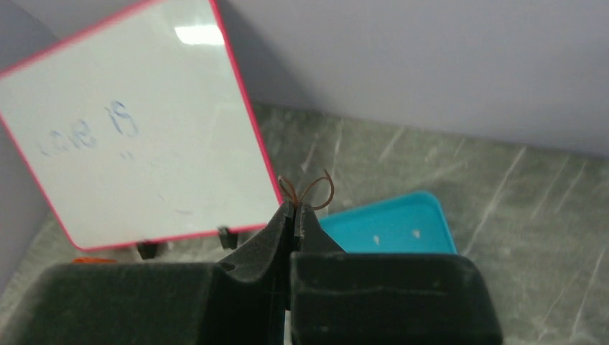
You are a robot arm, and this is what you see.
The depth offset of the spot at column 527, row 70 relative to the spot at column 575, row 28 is 51 millimetres.
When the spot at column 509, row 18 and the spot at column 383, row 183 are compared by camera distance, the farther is the spot at column 383, row 183.
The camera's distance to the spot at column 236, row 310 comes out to 46 millimetres.
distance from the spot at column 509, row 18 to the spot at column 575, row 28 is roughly 46 millimetres
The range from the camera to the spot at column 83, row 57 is 397 millimetres.
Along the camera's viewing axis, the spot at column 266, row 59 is 419 millimetres out.
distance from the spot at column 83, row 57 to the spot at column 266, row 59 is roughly 233 millimetres
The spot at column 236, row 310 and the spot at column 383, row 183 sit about 396 millimetres from each other.
